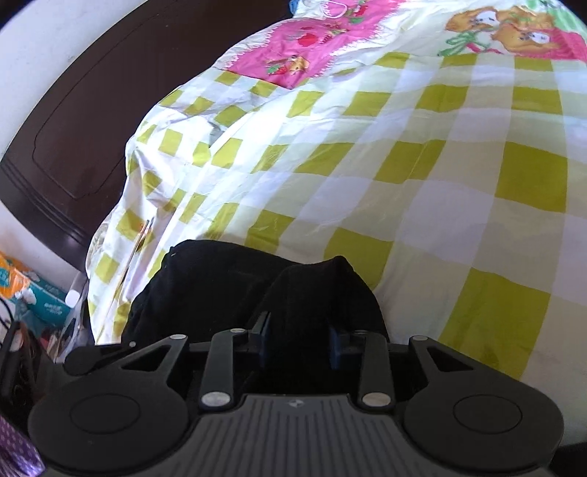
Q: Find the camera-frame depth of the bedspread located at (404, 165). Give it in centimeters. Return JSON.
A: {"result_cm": 21.3}
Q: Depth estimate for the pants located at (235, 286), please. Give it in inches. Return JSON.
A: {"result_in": 9.1}
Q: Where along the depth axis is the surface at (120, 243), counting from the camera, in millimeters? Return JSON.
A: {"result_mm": 517}
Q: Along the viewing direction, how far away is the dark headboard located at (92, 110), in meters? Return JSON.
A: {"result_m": 0.607}
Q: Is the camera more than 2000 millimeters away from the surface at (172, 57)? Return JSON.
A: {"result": false}
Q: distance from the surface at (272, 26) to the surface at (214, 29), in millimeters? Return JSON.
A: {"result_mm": 279}
